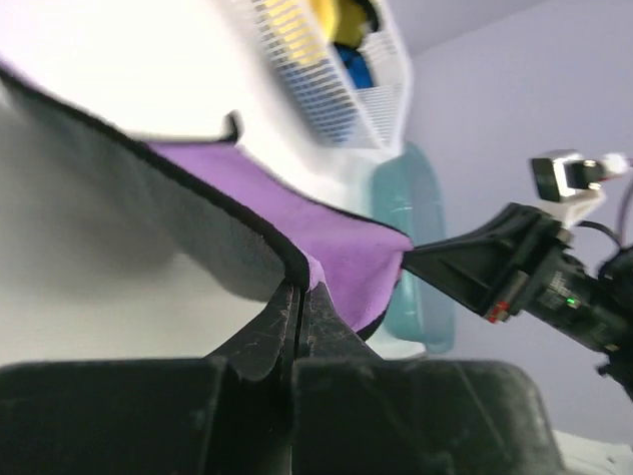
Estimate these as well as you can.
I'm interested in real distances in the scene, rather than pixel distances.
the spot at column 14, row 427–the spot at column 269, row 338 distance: 2.3 inches
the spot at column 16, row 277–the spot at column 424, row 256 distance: 11.8 inches
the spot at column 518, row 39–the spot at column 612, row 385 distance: 28.2 inches
